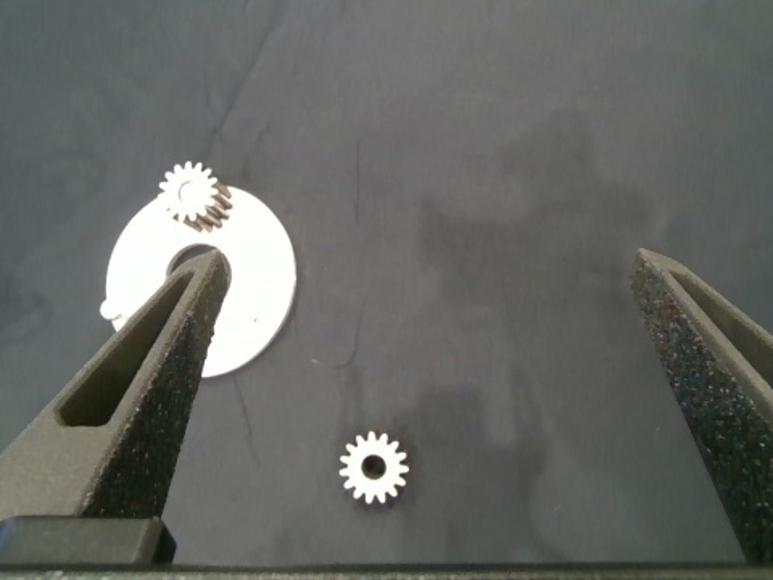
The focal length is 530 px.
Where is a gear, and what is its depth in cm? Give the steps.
Location: (374, 472)
Opposite edges: (374, 432), (374, 500)
Size in pixels = 500 - 432 = 68 px
Real size ≈ 4.0 cm
Depth = focal length · real size / size in pixels = 530 · 4.0 / 68 = 31.2 cm
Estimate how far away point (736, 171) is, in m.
0.345
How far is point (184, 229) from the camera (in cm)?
37.5
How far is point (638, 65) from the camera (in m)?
0.364
